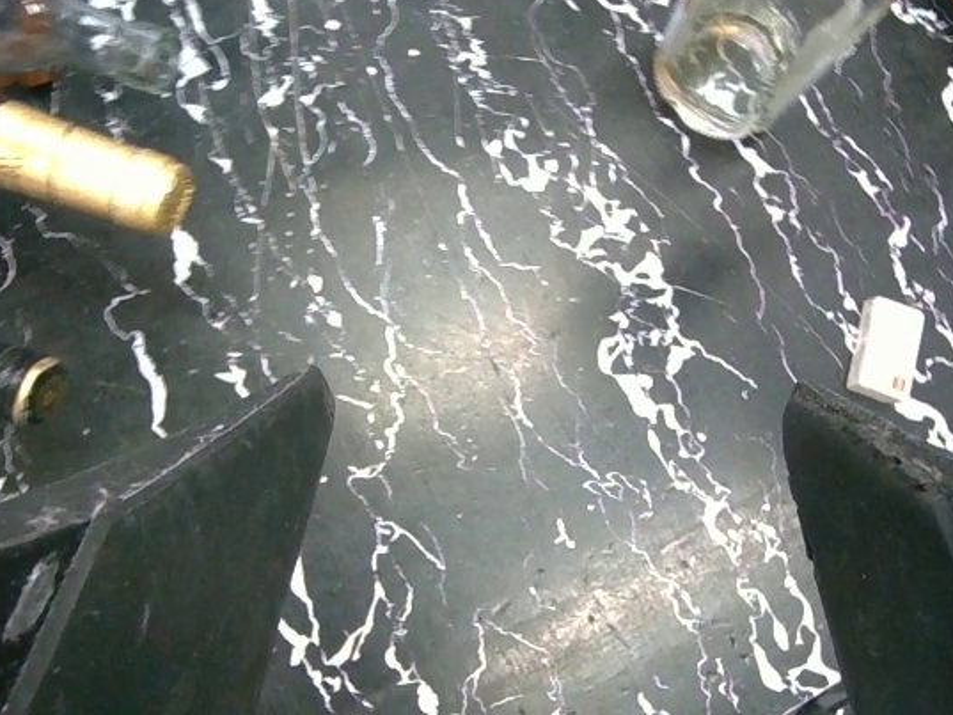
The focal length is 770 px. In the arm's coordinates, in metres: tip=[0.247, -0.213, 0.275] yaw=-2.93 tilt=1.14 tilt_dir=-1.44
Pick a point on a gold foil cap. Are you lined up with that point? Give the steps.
Gold foil cap: at (41, 157)
Where the gripper would land if lowered vertically: (466, 456)
Error right in the image ≈ -0.157 m
Error up in the image ≈ 0.091 m
Image right, in the arm's axes = (cos(yaw), sin(yaw)) = (cos(-2.93), sin(-2.93)) = (-0.978, -0.210)
Image up, in the arm's axes = (-sin(yaw), cos(yaw)) = (0.210, -0.978)
Move = error right * image right + error up * image up = -0.157 * (-0.978, -0.210) + 0.091 * (0.210, -0.978) = (0.173, -0.056) m
Goal = tip + move = (0.247, -0.213) + (0.173, -0.056) = (0.420, -0.269) m
Distance to move = sqrt(0.173^2 + (-0.056)^2) = 0.182 m
Lined up (within 0.02 m)? 0.182 >= 0.02, so no
